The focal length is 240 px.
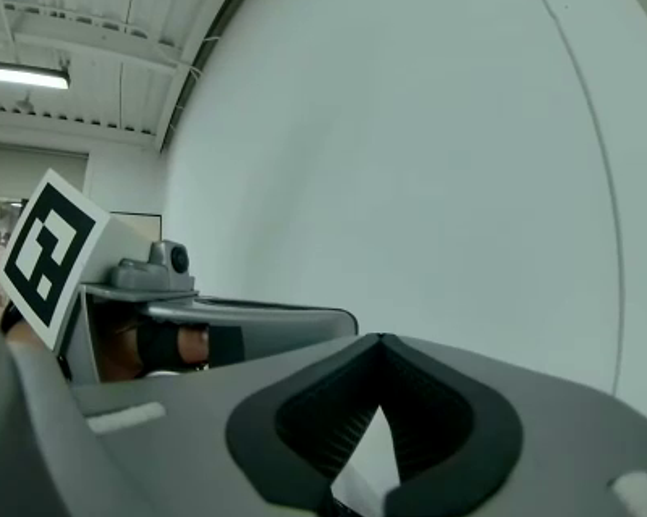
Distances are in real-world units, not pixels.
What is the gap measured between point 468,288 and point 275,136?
19.23 inches

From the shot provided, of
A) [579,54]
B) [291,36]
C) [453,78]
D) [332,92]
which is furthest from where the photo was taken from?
[291,36]

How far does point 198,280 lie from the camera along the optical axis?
1.133 m

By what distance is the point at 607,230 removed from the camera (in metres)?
0.107

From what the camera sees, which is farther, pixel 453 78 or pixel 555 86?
pixel 453 78

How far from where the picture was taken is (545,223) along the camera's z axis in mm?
148

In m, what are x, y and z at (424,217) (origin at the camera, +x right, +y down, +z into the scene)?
(0.108, -0.043, 0.244)

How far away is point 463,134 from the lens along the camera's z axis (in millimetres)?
197

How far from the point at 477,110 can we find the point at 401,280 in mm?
206

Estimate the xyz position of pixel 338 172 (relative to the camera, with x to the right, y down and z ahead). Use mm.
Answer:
(19, -127, 349)

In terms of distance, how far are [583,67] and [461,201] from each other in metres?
0.177

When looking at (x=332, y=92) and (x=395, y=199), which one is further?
(x=332, y=92)

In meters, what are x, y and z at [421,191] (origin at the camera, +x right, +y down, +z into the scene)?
(0.105, -0.073, 0.244)

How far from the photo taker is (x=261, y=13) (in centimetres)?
70.4

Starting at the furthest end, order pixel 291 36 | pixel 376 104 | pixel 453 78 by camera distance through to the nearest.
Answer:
pixel 291 36, pixel 376 104, pixel 453 78

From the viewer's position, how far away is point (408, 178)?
25.6 centimetres

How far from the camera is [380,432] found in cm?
32.4

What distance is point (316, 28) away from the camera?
0.399 meters

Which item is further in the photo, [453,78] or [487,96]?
[453,78]

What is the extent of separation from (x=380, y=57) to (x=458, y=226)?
0.272 m

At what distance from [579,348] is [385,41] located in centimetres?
44.3

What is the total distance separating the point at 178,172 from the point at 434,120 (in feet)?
6.937

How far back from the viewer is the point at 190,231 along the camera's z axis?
1280 millimetres
